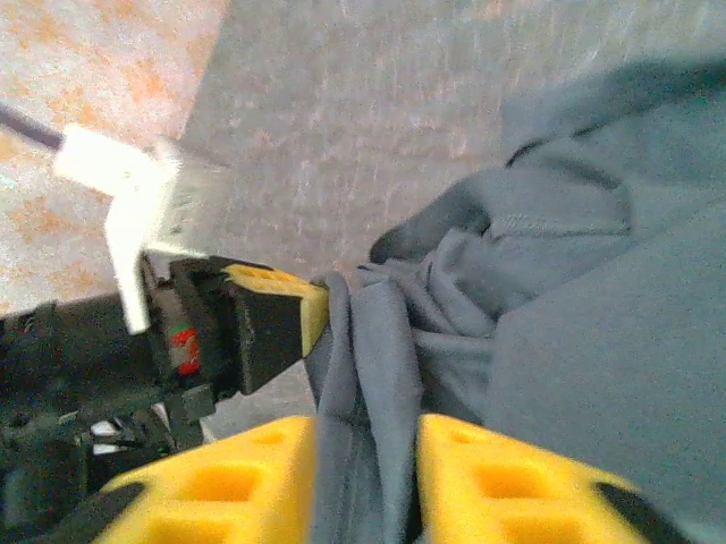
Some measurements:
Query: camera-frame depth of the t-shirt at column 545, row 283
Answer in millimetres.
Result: 168
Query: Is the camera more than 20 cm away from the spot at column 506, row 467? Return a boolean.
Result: false
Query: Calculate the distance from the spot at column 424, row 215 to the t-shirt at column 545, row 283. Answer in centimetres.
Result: 8.8
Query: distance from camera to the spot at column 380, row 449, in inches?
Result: 6.5
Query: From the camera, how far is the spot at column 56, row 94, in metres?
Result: 0.518
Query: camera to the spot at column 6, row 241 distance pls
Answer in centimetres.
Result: 53.0
